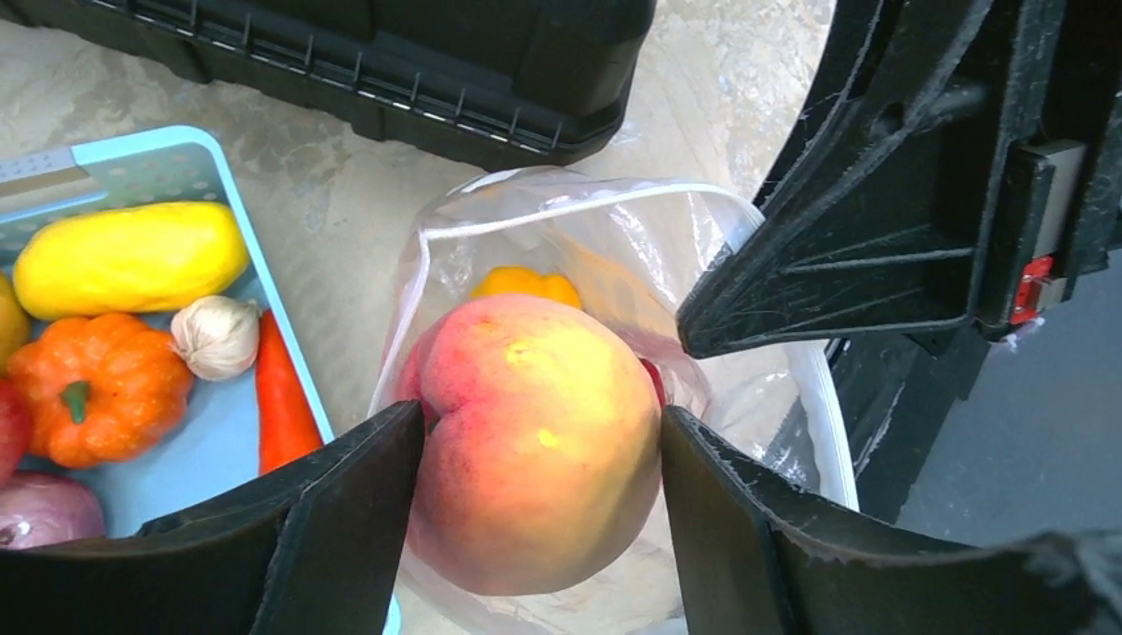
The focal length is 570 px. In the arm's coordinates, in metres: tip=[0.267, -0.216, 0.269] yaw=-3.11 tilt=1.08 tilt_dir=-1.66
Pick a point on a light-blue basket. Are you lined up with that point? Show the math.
Light-blue basket: at (154, 166)
Where the gripper would land if lowered straight down: (540, 414)
Offset right in the image ≈ -0.184 m
Offset up in the image ≈ 0.141 m
Image right, in the arm's axes = (cos(yaw), sin(yaw)) = (cos(-3.11), sin(-3.11)) = (-1.000, -0.032)
Image up, in the arm's axes = (-sin(yaw), cos(yaw)) = (0.032, -1.000)
Move = offset right × image right + offset up × image up = -0.184 × (-1.000, -0.032) + 0.141 × (0.032, -1.000) = (0.189, -0.135) m
Target = tip + move = (0.267, -0.216) + (0.189, -0.135) = (0.456, -0.351) m
Distance to move = √(0.189² + (-0.135)²) = 0.232 m
Lined up (within 0.02 m)? 0.232 ≥ 0.02, so no
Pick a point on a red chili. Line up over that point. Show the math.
Red chili: at (290, 433)
Where the gripper would land if lowered straight down: (540, 414)
Offset right in the image ≈ -0.109 m
Offset up in the image ≈ -0.001 m
Image right, in the arm's axes = (cos(yaw), sin(yaw)) = (cos(-3.11), sin(-3.11)) = (-1.000, -0.032)
Image up, in the arm's axes = (-sin(yaw), cos(yaw)) = (0.032, -1.000)
Move = offset right × image right + offset up × image up = -0.109 × (-1.000, -0.032) + (-0.001) × (0.032, -1.000) = (0.109, 0.004) m
Target = tip + move = (0.267, -0.216) + (0.109, 0.004) = (0.376, -0.212) m
Distance to move = √(0.109² + 0.004²) = 0.109 m
Lined up already (within 0.02 m)? 0.109 ≥ 0.02, so no
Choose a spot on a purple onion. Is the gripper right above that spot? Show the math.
Purple onion: at (52, 515)
Where the gripper would land if lowered straight down: (540, 414)
Offset right in the image ≈ -0.213 m
Offset up in the image ≈ -0.042 m
Image right, in the arm's axes = (cos(yaw), sin(yaw)) = (cos(-3.11), sin(-3.11)) = (-1.000, -0.032)
Image up, in the arm's axes = (-sin(yaw), cos(yaw)) = (0.032, -1.000)
Move = offset right × image right + offset up × image up = -0.213 × (-1.000, -0.032) + (-0.042) × (0.032, -1.000) = (0.212, 0.049) m
Target = tip + move = (0.267, -0.216) + (0.212, 0.049) = (0.479, -0.167) m
Distance to move = √(0.212² + 0.049²) = 0.218 m
Lined up (within 0.02 m)? 0.218 ≥ 0.02, so no
